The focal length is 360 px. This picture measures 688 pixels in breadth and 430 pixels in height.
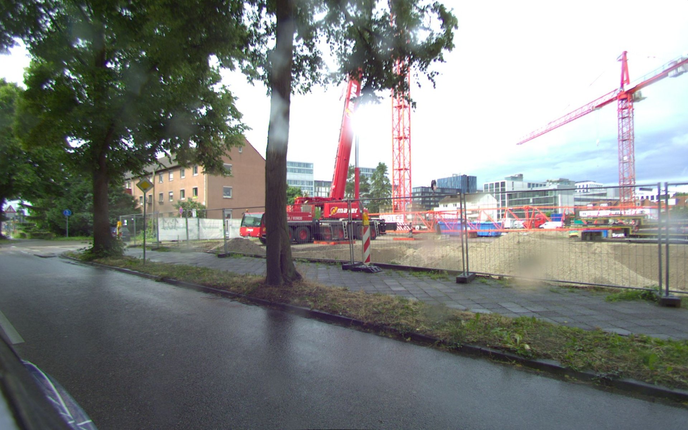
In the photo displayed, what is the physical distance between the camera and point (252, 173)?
47320mm

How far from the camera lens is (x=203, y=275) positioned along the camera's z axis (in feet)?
33.6

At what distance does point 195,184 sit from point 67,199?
46.1ft

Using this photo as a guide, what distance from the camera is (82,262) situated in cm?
1493

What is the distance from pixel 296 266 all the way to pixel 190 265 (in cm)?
684

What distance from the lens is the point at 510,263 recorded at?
58.6 feet

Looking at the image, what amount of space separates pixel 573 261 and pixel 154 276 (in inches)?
744

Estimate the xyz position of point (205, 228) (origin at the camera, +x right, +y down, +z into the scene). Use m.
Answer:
(-11.65, 1.24, 31.19)

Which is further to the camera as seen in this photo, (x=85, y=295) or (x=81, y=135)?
(x=81, y=135)

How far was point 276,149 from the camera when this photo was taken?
7.26m

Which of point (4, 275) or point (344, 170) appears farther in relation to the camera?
point (344, 170)

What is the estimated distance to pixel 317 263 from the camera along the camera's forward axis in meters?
11.9

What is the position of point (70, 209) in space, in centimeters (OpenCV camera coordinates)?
(-2971, -46, 3957)

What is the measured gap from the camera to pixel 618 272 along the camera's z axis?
18.0 metres

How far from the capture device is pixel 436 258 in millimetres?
23880

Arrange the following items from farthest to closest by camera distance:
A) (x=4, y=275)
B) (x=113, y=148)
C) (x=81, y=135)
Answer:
(x=113, y=148), (x=81, y=135), (x=4, y=275)

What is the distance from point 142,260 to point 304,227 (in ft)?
26.4

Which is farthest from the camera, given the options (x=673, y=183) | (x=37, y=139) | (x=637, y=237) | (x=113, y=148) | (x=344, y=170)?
(x=344, y=170)

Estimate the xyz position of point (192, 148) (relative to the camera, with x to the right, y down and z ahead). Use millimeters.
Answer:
(-8059, -3483, 19756)

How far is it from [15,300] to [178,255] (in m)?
9.87

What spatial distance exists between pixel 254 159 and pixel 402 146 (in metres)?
20.8

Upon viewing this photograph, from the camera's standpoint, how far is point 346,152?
34.3m

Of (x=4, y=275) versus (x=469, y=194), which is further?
(x=4, y=275)
